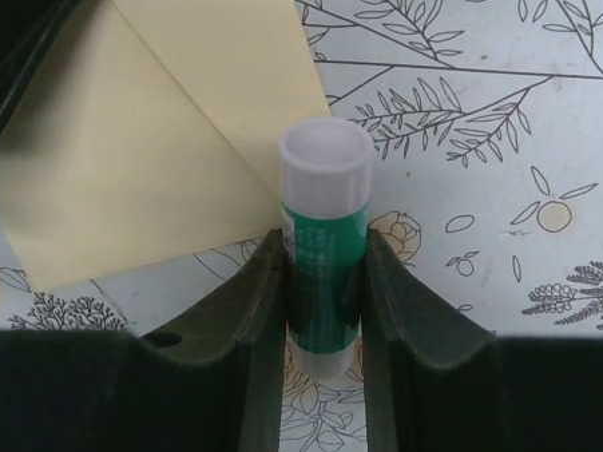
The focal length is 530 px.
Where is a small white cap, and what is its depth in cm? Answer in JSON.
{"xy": [321, 367], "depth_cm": 13.7}
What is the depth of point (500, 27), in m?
0.130
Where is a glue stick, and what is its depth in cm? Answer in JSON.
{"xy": [326, 153], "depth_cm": 10.4}
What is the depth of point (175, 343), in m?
0.073
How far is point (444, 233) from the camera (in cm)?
14.9
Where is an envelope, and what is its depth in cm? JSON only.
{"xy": [134, 159], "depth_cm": 15.1}
